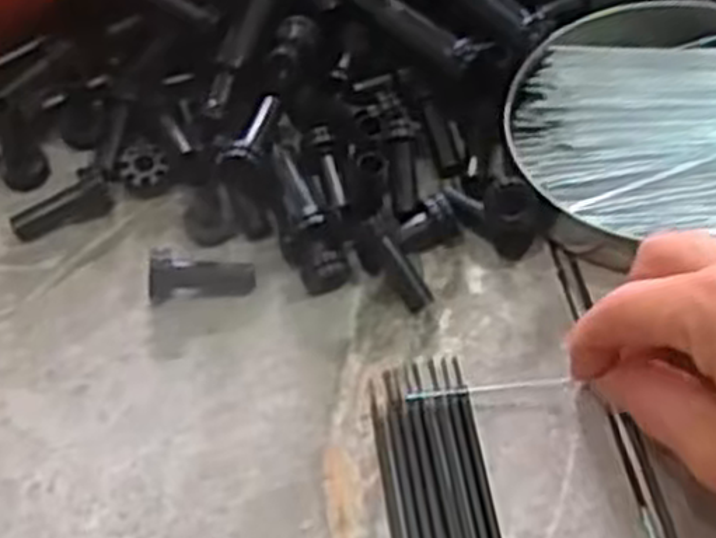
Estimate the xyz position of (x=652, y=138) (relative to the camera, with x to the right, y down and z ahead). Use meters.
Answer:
(0.113, -0.050, 0.412)

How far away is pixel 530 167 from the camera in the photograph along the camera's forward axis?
408 mm

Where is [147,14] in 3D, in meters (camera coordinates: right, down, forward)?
(-0.083, -0.100, 0.422)

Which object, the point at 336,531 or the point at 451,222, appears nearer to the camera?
the point at 336,531

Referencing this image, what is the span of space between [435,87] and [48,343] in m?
0.175

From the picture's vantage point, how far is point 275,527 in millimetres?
351

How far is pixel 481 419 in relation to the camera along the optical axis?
0.370 m

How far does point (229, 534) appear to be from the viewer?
1.146ft

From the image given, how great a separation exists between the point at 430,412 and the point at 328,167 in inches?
3.95

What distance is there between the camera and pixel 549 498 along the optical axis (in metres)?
0.357

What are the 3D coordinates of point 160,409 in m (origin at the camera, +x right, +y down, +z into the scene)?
(-0.067, 0.048, 0.370)

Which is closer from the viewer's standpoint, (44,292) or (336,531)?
(336,531)

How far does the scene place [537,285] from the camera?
15.70 inches

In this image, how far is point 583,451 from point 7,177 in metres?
0.236

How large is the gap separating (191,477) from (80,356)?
2.38 inches

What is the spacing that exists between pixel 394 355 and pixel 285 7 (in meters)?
0.144

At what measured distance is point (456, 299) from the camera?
39.3 cm

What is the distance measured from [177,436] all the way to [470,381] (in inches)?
4.01

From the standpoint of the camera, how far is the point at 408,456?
14.33 inches

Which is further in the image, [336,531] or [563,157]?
[563,157]

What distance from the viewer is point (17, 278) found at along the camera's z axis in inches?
15.54
